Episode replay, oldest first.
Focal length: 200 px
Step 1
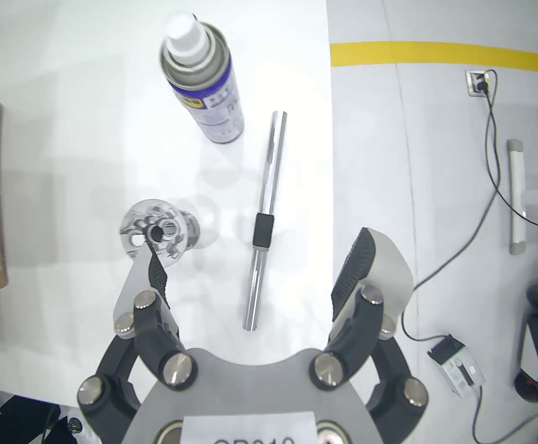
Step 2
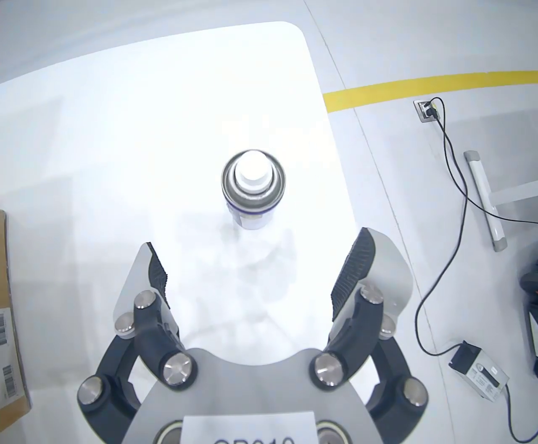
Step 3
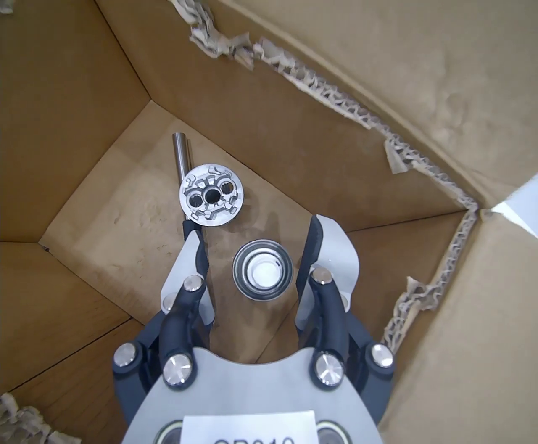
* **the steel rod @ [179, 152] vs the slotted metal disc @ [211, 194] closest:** the slotted metal disc
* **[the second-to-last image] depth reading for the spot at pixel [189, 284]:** 22.0 cm
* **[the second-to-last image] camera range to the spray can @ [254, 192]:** 13.5 cm
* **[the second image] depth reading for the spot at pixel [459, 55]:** 101.8 cm
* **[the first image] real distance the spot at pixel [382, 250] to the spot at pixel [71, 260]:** 31.2 cm
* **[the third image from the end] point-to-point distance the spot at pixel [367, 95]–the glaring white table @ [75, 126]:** 93.1 cm
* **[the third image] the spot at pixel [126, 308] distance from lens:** 21.8 cm
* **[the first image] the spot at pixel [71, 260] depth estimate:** 22.9 cm
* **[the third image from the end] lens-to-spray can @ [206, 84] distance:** 12.4 cm
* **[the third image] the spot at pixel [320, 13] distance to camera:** 8.4 cm
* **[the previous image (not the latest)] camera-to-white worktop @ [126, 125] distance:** 23.3 cm
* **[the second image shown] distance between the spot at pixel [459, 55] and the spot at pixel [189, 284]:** 179.4 cm
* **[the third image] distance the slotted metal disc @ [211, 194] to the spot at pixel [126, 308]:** 15.8 cm
